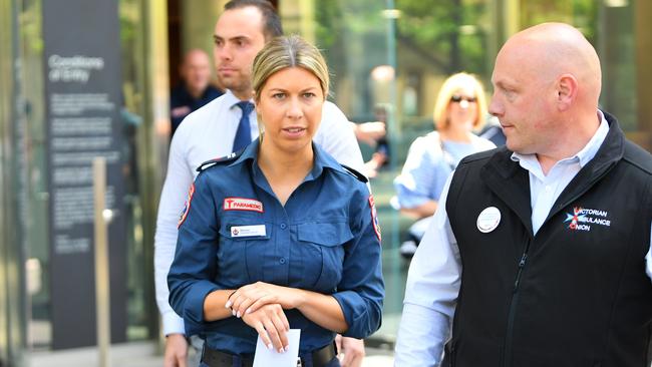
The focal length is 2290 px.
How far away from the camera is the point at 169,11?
24.2 metres

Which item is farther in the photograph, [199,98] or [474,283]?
[199,98]

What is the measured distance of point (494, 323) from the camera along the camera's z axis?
5574mm

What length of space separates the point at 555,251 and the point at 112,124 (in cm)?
1049

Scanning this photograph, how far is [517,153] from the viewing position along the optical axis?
18.7ft

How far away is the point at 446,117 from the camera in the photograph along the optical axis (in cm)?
1311

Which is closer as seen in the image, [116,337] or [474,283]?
[474,283]

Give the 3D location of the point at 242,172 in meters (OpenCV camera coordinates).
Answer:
(-0.23, -0.03, 6.23)

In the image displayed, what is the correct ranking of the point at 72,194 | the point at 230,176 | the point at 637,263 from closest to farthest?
the point at 637,263, the point at 230,176, the point at 72,194

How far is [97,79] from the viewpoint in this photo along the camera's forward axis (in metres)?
15.6

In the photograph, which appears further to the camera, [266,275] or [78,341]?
[78,341]

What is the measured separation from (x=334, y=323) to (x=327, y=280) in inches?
4.8

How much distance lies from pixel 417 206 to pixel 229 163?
6666 millimetres

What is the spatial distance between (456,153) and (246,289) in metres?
6.98

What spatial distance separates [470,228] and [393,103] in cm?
1100

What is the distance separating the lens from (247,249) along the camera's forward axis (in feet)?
19.9

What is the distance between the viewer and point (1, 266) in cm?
1530

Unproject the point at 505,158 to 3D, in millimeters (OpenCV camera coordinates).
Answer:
(452, -62, 5781)

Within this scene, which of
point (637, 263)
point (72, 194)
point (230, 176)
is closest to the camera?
point (637, 263)

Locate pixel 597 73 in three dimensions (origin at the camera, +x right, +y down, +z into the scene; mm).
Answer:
(663, -268, 5598)

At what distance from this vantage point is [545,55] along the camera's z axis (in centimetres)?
553

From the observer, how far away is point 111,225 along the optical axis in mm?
15836

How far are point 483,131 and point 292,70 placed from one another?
23.4 feet
